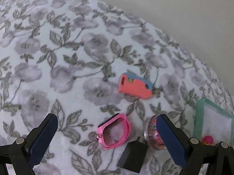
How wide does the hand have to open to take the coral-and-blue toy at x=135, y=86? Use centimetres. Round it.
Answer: From the image, the width of the coral-and-blue toy at x=135, y=86 is estimated at 4 cm.
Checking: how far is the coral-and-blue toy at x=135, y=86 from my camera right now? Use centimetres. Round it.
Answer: From where the picture was taken, the coral-and-blue toy at x=135, y=86 is about 24 cm away.
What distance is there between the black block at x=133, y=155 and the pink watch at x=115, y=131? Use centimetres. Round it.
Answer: The black block at x=133, y=155 and the pink watch at x=115, y=131 sit about 6 cm from each other.
